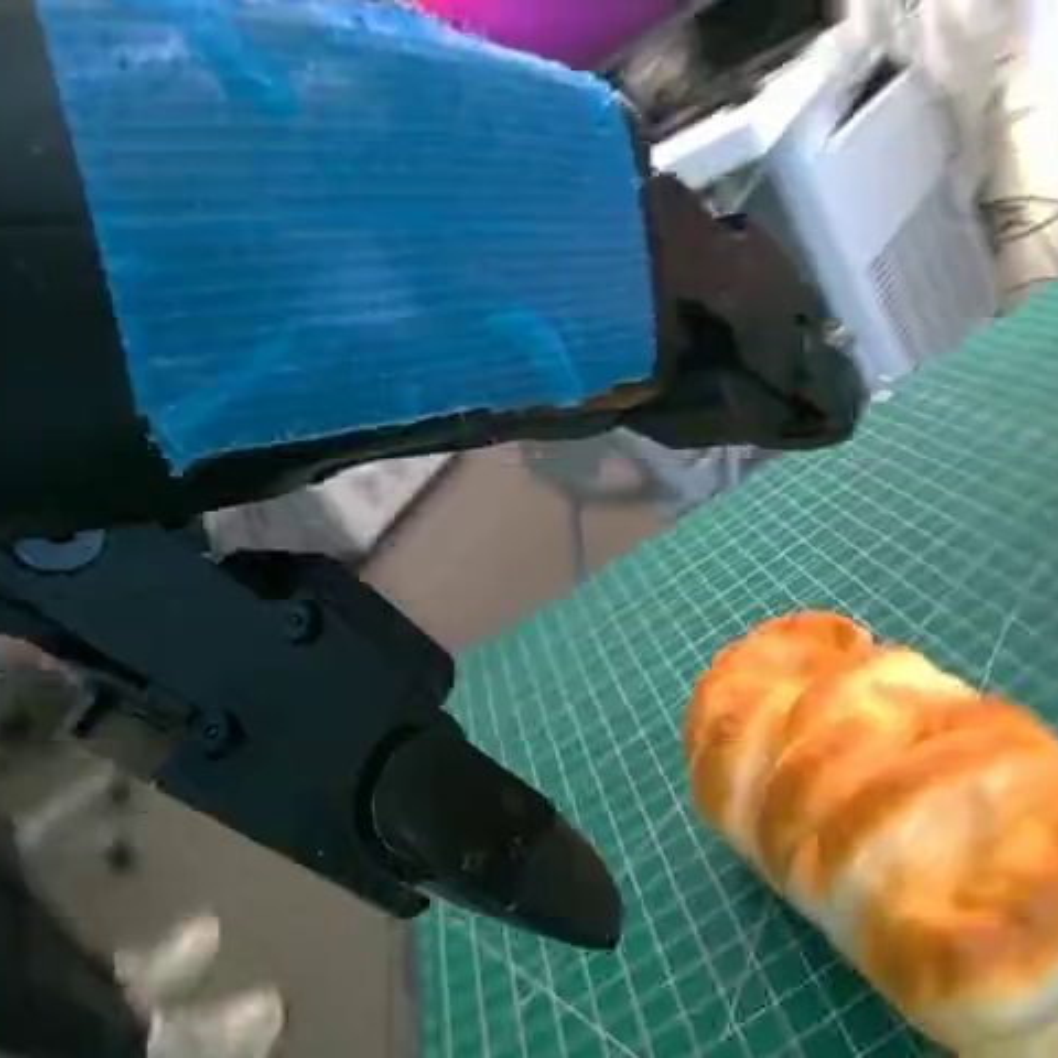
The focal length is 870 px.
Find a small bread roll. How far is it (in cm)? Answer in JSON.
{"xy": [1001, 880], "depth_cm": 13.9}
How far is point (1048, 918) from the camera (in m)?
0.134
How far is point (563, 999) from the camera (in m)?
0.209
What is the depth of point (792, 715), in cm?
18.4
